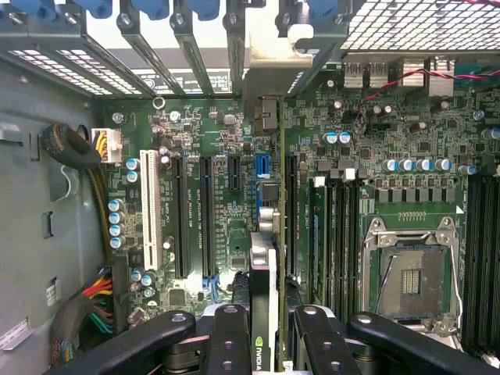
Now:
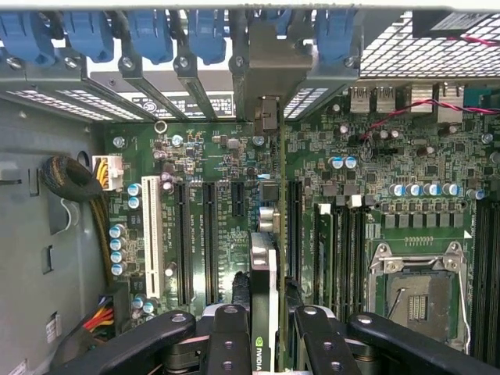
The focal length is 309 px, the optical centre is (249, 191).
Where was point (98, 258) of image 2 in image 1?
[97, 231]
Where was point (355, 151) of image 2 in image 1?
[349, 127]
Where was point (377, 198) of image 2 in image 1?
[371, 174]
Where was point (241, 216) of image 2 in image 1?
[237, 189]
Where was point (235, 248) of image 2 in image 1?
[232, 222]
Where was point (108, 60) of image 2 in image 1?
[107, 16]
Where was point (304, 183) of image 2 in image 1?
[299, 158]
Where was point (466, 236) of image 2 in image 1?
[458, 211]
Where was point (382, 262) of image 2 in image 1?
[376, 236]
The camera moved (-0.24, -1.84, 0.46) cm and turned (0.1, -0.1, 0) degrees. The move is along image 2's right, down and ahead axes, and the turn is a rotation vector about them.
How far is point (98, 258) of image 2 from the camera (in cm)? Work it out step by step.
Match in image 1: (97, 231)
Lens distortion: small
Corrected for the turn = (97, 231) rotated by (-0.1, 0.1, 0) degrees = (98, 232)
Parallax in y = 232 − 258 = -26 px
Pixels from centre = 232 − 191 = 41 px
Depth = (focal length × move down − pixels from centre × move ahead) ÷ parallax = (309 × (-1.84) − 41 × 0.46) ÷ (-26) = (-568.56 − 18.86) ÷ (-26) = -587.42 ÷ (-26) = 22.6 cm
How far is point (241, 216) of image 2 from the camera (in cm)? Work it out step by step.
Match in image 1: (237, 189)
Lens distortion: small
Corrected for the turn = (237, 189) rotated by (-0.1, 0.1, 0) degrees = (238, 190)
Parallax in y = 190 − 216 = -26 px
Pixels from centre = 190 − 191 = -1 px
Depth = (focal length × move down − pixels from centre × move ahead) ÷ parallax = (309 × (-1.84) − (-1) × 0.46) ÷ (-26) = (-568.56 − (-0.46)) ÷ (-26) = -568.1 ÷ (-26) = 21.9 cm
